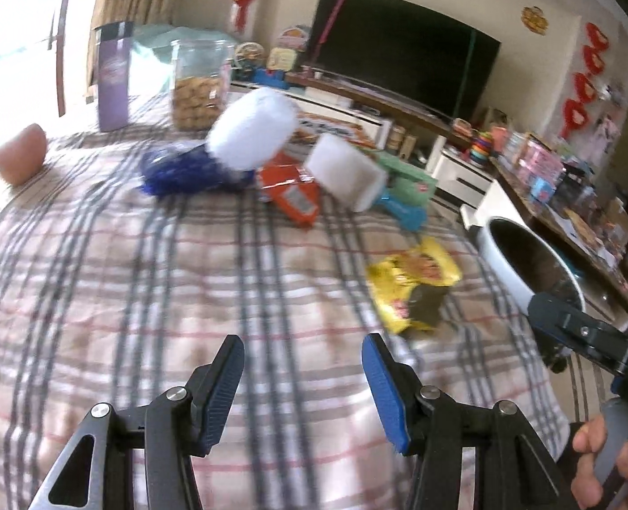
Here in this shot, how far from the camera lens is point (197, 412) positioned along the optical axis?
0.207 feet

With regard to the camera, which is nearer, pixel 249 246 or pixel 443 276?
pixel 443 276

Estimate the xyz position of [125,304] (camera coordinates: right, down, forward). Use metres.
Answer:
(-0.121, 0.030, 0.145)

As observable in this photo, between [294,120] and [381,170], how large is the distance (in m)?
0.096

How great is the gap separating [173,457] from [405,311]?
0.153m

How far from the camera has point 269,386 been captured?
0.136 meters

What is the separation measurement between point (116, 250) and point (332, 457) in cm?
19.6

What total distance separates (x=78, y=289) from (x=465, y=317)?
305 mm

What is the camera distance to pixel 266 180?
0.702ft

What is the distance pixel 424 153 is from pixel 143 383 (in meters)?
1.905

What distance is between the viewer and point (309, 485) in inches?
3.88

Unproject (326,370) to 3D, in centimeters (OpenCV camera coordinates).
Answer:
(0.8, 6.7, 15.0)

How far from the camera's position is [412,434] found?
0.196 feet

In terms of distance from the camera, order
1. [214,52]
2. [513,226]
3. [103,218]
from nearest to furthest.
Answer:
[103,218]
[214,52]
[513,226]

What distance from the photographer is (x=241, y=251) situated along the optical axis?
0.198m

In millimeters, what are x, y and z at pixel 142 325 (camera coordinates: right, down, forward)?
(-104, 41, 140)

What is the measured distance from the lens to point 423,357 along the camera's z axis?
0.520ft

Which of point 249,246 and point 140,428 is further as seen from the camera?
point 249,246

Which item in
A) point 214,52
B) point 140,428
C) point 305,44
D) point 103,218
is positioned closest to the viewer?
point 140,428

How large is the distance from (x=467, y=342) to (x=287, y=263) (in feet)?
0.505

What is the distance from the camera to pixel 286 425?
121 mm

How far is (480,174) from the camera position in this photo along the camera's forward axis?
4.635 feet
